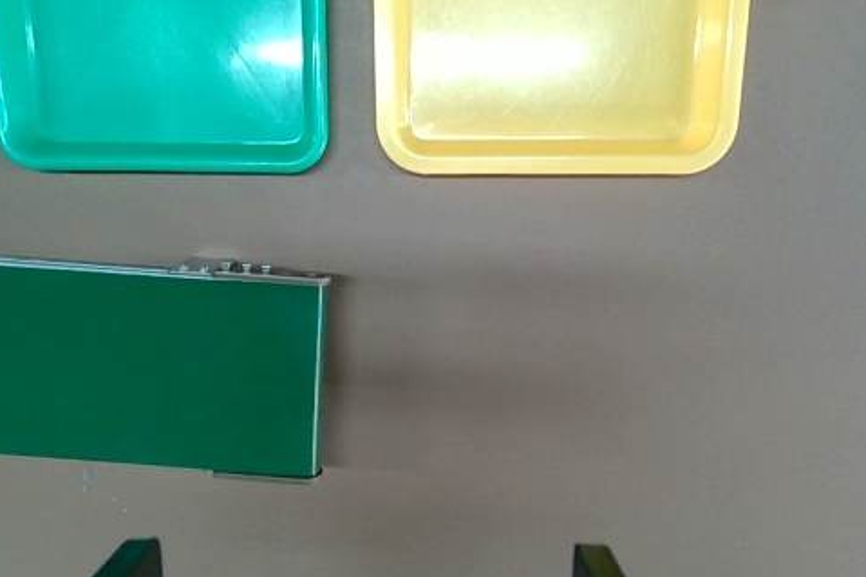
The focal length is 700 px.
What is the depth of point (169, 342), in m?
0.511
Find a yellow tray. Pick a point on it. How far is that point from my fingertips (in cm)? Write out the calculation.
Where the fingertips would meet: pixel (374, 561), depth ≈ 16.4 cm
Yellow tray: pixel (563, 9), depth ≈ 51.7 cm
Ahead = object depth − fingertip depth = 51.7 − 16.4 = 35.3 cm
Right of the fingertips ≈ 11.7 cm
Down from the fingertips ≈ -28.0 cm
Total distance = √(ahead² + right² + down²) = √(35.3² + 11.7² + (-28.0)²) = 46.6 cm
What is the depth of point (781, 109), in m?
0.528
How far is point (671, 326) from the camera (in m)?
0.567
